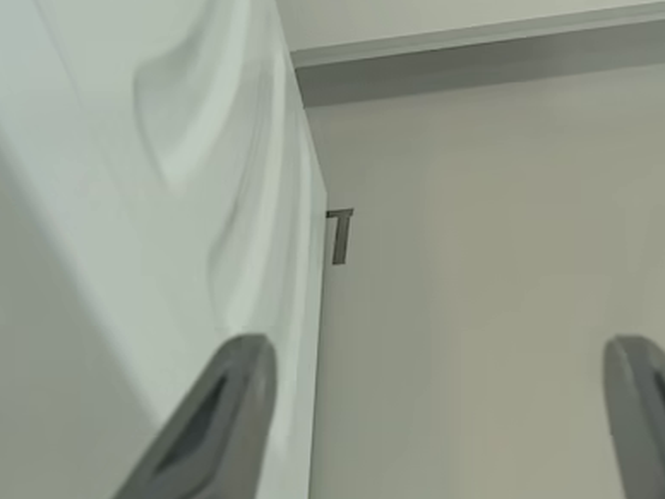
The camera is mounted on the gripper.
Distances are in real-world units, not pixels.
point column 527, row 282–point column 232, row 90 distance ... 27.7 cm
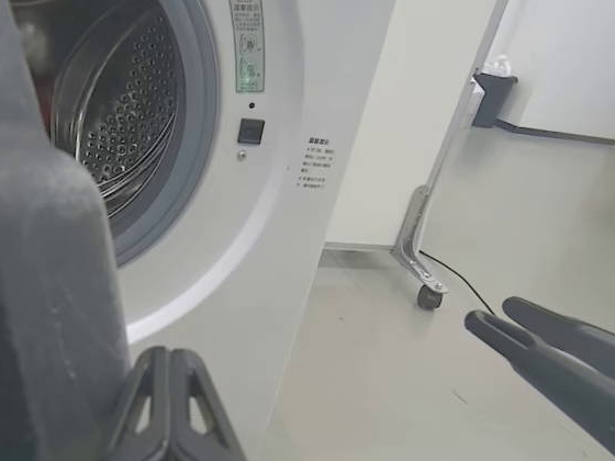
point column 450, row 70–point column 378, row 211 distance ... 31.8 cm
